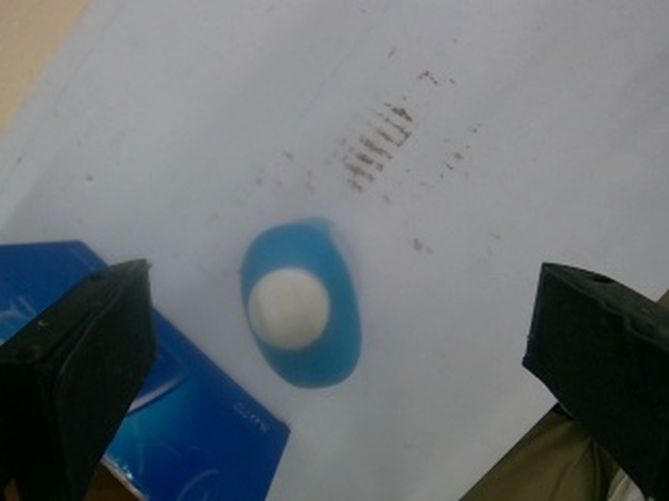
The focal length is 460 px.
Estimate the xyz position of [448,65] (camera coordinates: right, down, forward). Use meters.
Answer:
(0.087, -0.142, 0.357)

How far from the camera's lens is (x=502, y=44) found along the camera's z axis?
0.354 m

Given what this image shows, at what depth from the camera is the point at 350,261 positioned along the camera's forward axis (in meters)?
0.369

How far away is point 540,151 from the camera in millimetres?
358

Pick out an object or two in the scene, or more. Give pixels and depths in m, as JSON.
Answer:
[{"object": "blue bottle", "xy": [302, 303], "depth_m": 0.178}, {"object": "box", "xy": [197, 416], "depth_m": 0.300}]

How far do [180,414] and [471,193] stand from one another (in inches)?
10.49

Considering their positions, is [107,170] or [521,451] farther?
[521,451]

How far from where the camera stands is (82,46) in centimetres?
36.8

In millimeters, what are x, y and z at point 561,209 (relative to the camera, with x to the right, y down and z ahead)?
(172, -31, 361)

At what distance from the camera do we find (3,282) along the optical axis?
0.258 metres

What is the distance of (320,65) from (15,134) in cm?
27.4

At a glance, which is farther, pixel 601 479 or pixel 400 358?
pixel 601 479

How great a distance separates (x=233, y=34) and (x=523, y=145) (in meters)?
0.245

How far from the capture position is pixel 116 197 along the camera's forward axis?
0.375 metres

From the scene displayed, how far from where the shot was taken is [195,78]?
1.200ft

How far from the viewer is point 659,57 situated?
1.151ft

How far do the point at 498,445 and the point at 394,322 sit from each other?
13.0 cm

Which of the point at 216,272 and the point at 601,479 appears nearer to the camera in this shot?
the point at 216,272
